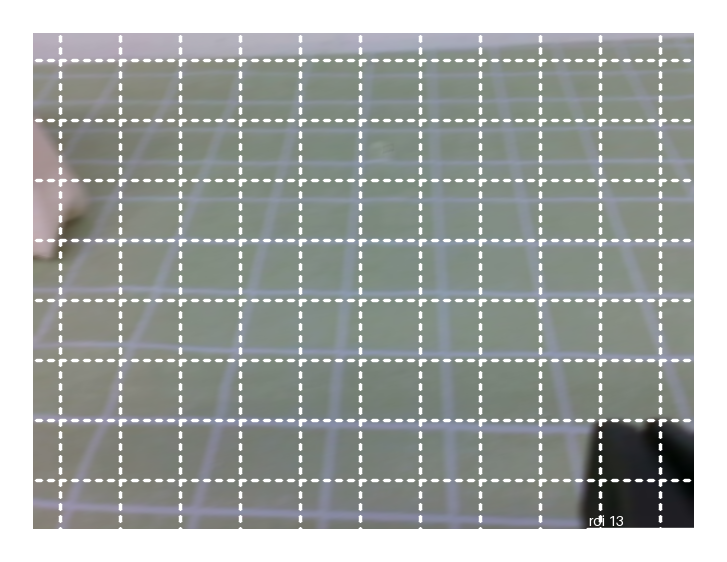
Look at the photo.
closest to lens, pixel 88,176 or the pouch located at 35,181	The pouch located at 35,181
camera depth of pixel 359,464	280mm
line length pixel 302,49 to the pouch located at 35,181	282mm
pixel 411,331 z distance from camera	333mm
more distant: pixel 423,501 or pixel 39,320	Pixel 39,320
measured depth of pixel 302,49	563mm
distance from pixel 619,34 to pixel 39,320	483mm
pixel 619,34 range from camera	567mm
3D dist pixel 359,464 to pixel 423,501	30mm
